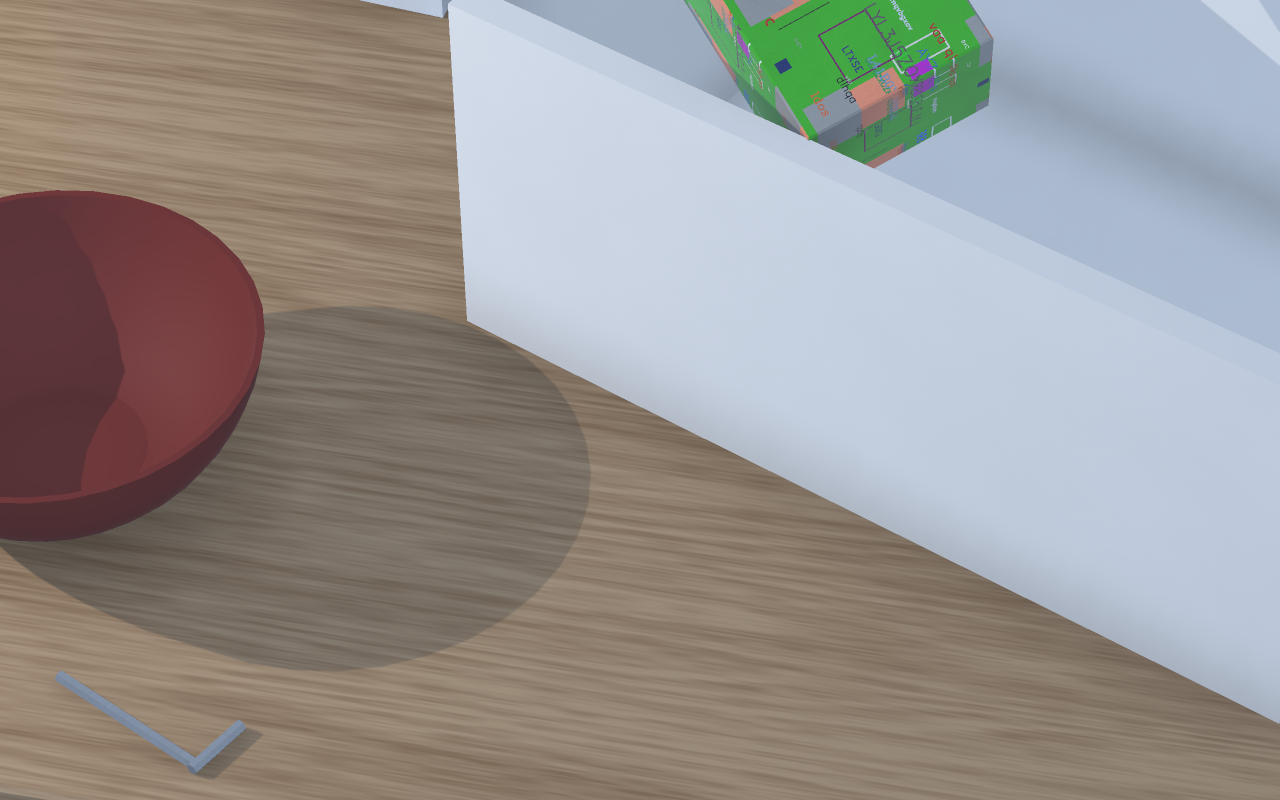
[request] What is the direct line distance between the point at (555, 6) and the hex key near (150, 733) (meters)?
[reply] 0.33 metres
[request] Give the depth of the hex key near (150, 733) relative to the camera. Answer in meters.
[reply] 1.57 metres
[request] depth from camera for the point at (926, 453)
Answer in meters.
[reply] 1.60 metres
